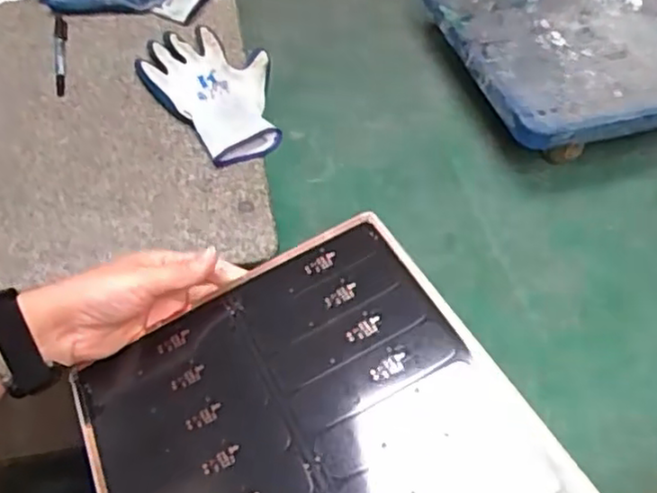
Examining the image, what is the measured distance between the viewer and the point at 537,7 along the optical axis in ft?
5.000

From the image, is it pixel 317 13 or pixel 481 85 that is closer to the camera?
pixel 481 85

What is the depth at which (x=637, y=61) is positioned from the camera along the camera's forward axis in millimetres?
1431

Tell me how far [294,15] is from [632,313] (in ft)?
3.463

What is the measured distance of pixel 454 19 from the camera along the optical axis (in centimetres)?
150.2

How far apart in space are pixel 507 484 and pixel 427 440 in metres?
0.050

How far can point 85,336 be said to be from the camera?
1.523 ft

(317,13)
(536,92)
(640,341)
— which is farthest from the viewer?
(317,13)

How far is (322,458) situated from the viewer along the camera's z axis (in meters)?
0.407

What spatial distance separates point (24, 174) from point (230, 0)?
377 millimetres

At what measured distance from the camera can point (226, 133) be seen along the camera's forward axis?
2.405 ft

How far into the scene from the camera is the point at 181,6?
875mm

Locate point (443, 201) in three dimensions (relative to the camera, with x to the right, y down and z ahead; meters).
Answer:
(0.237, -0.092, 1.431)

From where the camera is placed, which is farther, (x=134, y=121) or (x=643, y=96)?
(x=643, y=96)

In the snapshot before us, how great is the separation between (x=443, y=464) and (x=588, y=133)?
105.4 centimetres

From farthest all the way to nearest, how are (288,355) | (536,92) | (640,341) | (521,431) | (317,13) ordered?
1. (317,13)
2. (536,92)
3. (640,341)
4. (288,355)
5. (521,431)

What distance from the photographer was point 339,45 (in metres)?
1.624

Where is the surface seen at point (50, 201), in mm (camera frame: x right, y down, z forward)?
(-276, -44, 687)

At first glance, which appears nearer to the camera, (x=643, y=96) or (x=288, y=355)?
(x=288, y=355)

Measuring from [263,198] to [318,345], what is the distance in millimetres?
271

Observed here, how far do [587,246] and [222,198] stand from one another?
885 millimetres

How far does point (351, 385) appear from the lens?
432 millimetres

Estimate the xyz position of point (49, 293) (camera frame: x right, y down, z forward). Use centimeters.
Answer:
(-18.4, 3.1, 45.8)
